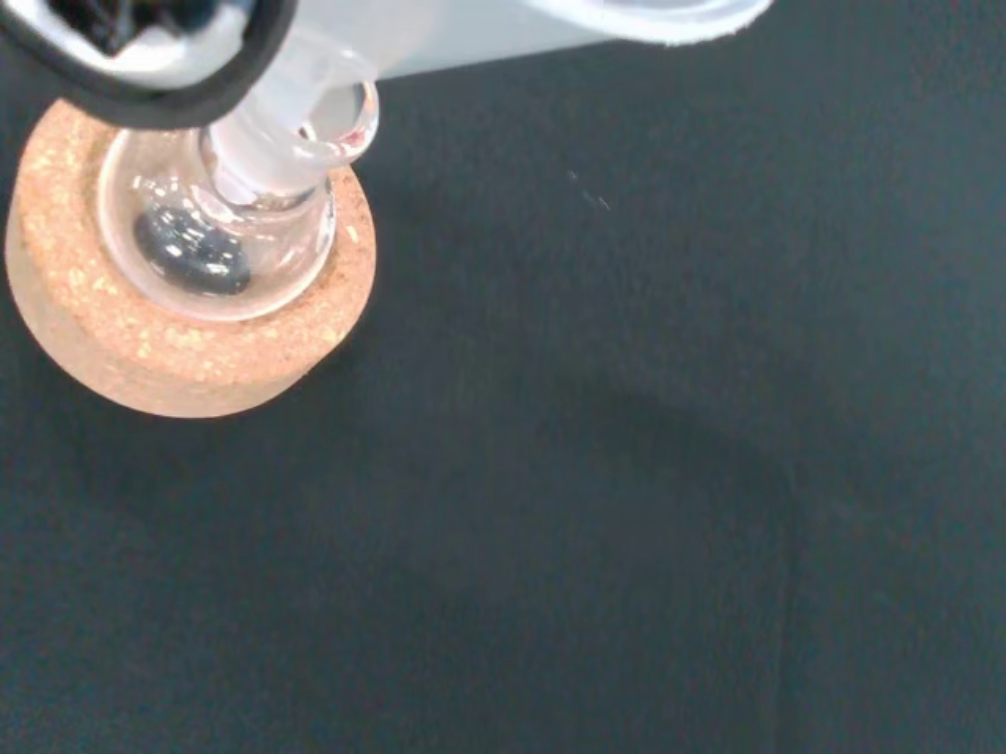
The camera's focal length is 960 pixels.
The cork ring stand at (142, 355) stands 0.034 m high.
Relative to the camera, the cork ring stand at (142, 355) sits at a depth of 0.196 m.
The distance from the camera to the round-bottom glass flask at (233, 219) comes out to 0.197 m.
